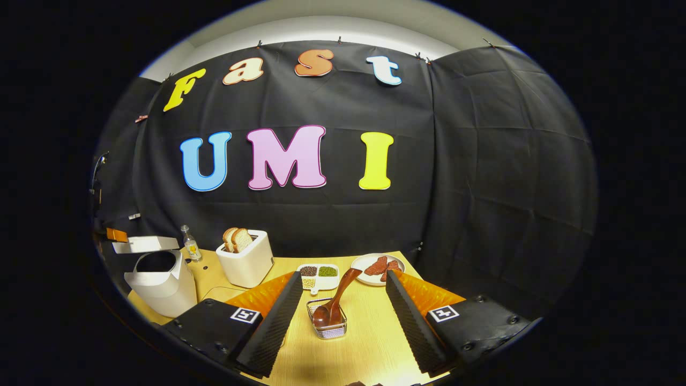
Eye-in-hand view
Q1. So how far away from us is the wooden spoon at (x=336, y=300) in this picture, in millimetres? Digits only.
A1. 314

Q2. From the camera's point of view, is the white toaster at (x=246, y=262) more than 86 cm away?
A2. nope

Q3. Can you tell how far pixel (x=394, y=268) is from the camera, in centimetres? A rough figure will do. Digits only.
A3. 55

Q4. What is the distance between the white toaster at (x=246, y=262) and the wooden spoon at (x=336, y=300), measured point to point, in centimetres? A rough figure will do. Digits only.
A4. 31

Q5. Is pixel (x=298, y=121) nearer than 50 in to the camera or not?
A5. yep

